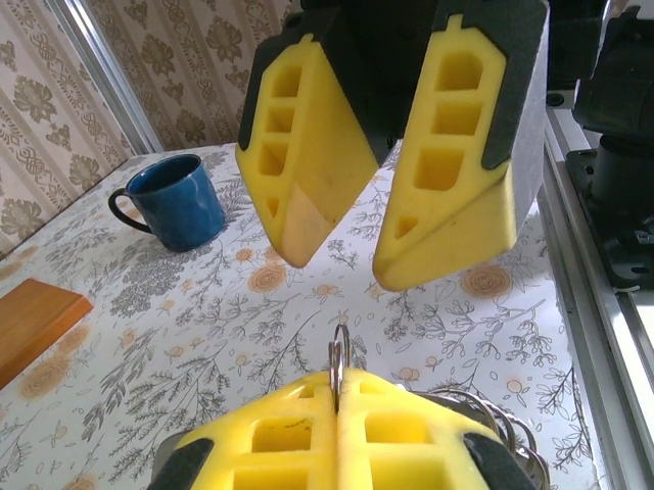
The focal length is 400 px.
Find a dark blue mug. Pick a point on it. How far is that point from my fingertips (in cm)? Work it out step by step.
Where the fingertips would meet: at (338, 391), depth ≈ 9.4 cm
Dark blue mug: at (174, 193), depth ≈ 42.0 cm
Ahead = object depth − fingertip depth = 42.0 − 9.4 = 32.6 cm
Right of the fingertips ≈ -16.7 cm
Down from the fingertips ≈ -9.0 cm
Distance = √(ahead² + right² + down²) = √(32.6² + (-16.7)² + (-9.0)²) = 37.7 cm
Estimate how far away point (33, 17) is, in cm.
63.8
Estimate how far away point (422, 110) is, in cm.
9.4
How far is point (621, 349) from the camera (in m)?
0.256
